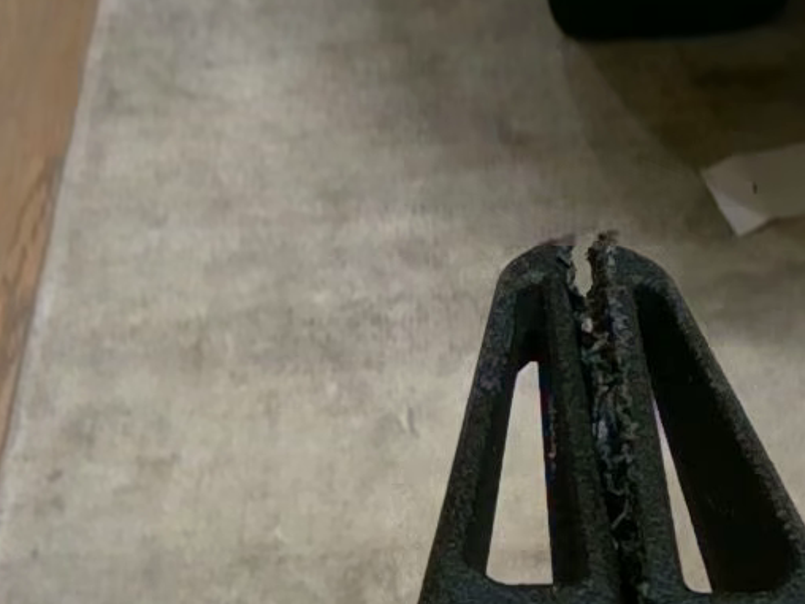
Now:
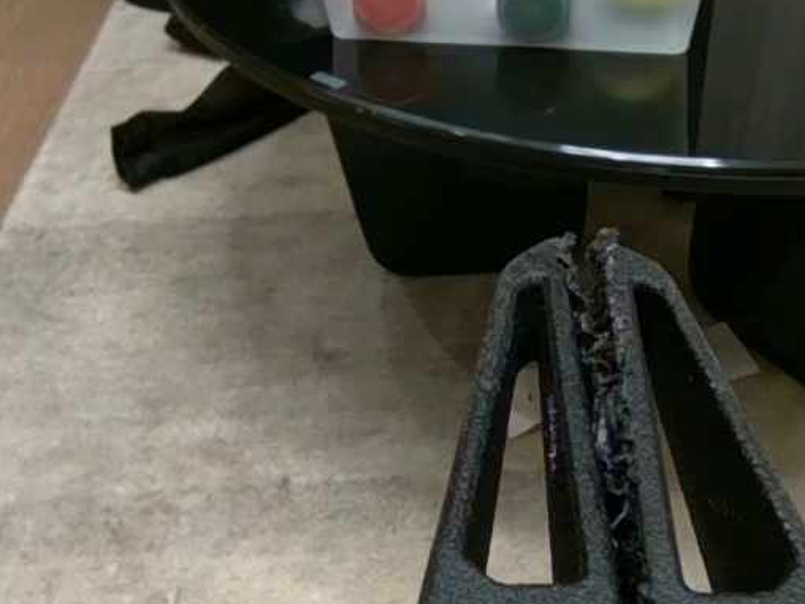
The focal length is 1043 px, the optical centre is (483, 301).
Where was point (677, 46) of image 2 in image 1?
out of view
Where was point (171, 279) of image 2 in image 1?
[320, 46]
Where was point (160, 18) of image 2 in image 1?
out of view
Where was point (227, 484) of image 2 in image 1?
[437, 291]
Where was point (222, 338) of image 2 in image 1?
[396, 118]
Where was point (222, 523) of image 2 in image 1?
[441, 336]
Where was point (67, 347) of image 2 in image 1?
[221, 131]
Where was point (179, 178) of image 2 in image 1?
out of view
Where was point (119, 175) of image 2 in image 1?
out of view
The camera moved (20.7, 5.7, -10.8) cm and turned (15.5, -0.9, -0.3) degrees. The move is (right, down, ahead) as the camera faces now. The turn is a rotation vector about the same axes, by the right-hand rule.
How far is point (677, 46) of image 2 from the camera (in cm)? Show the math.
Match in image 1: out of view, so can't triangulate
Depth ~ 67.2 cm
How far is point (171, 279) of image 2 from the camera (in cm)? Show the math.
Match in image 1: (320, 46)
Lens distortion: small
With the camera's turn undone = (320, 46) rotated by (-15.5, 0.9, 0.3) degrees = (342, 333)
Parallax in x = 342 - 171 = 171 px
Pixels from centre = 342 - 483 = -141 px
Depth = (focal length * move right - pixels from centre * move ahead) / parallax = (1043 * 20.7 - (-141) * (-10.8)) / 171 = (21590.1 - 1522.8) / 171 = 20067.3 / 171 = 117.4 cm
